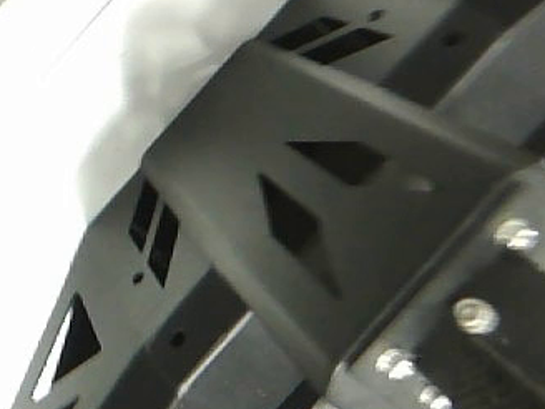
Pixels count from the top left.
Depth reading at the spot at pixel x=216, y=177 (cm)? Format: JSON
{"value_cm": 33.7}
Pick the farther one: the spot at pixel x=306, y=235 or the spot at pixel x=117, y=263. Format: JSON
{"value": "spot at pixel x=117, y=263"}
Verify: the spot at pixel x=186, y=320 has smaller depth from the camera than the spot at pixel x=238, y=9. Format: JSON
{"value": true}
